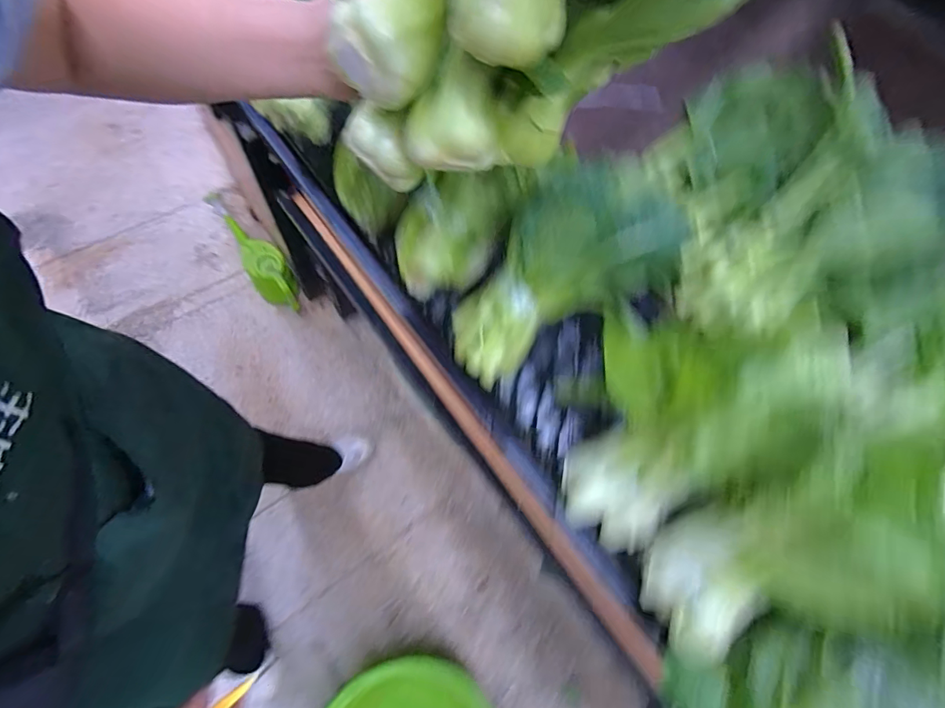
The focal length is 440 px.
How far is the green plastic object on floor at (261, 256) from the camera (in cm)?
140.9
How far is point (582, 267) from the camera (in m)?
0.421
